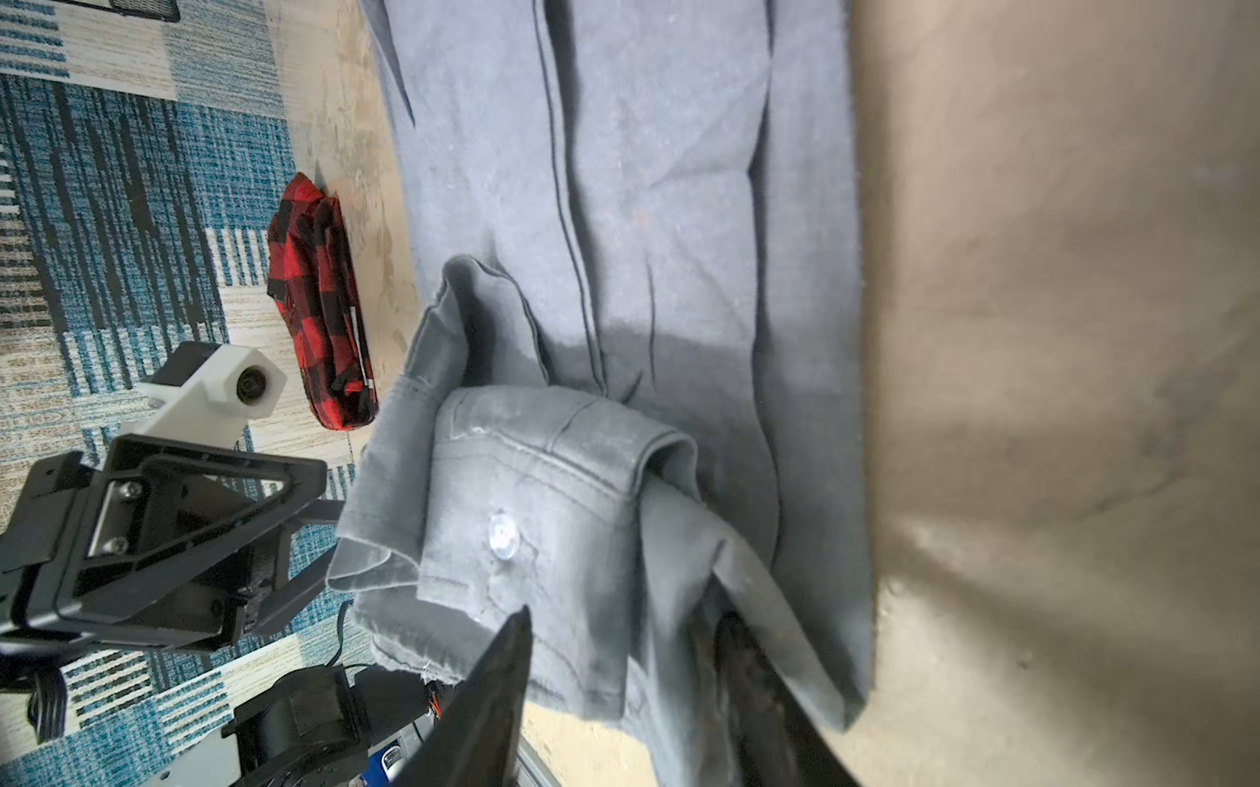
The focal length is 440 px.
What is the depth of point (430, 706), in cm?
41.5
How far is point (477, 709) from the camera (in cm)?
6.7
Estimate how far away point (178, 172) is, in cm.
54.7
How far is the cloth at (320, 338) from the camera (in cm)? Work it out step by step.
True span: about 23.5 cm
Endpoints: (291, 181), (338, 429)
Span in pixels = sqrt((338 - 291)^2 + (429 - 181)^2) = 252 px
Distance from the camera = focal length * true span / span in pixels = 440 * 23.5 / 252 = 41.0 cm
